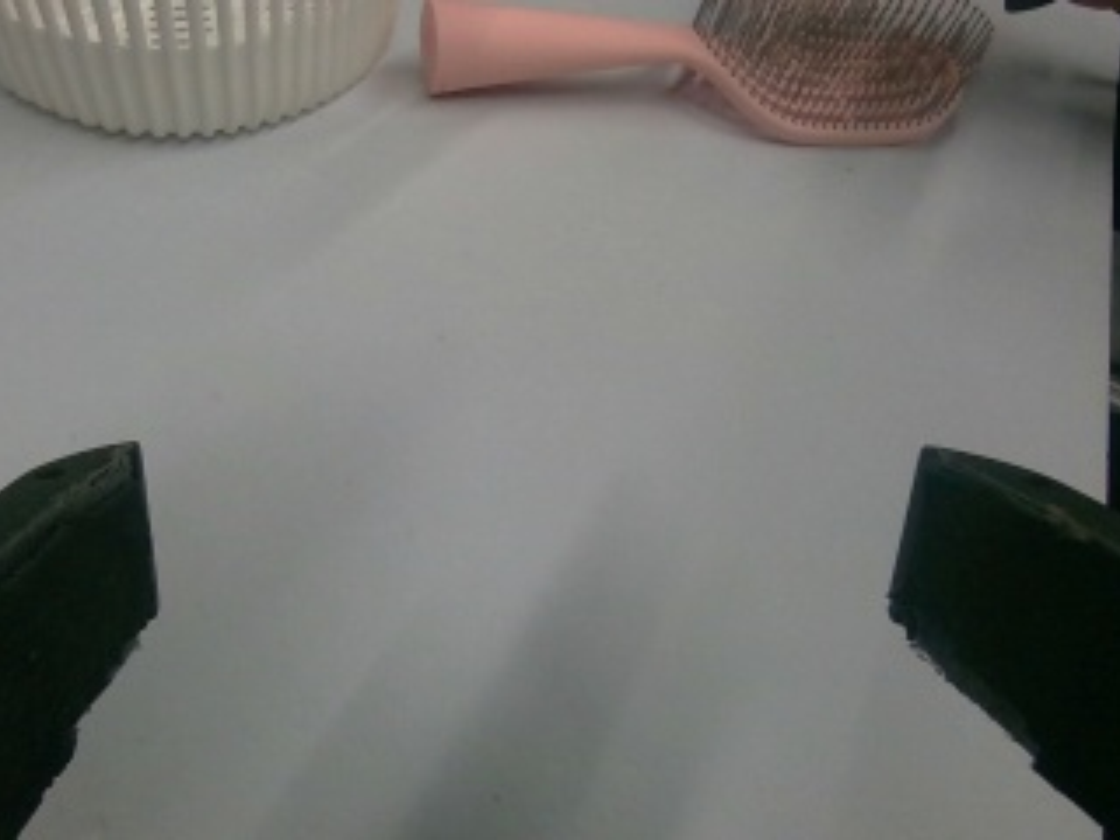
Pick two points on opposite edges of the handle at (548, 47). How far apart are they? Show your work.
Physical size ≈ 10.3 cm
Opposite edges: (421, 47), (698, 47)
Apparent size = 698 - 421 = 277 px
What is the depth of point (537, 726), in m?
0.15
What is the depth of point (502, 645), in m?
0.15
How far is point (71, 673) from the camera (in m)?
0.07
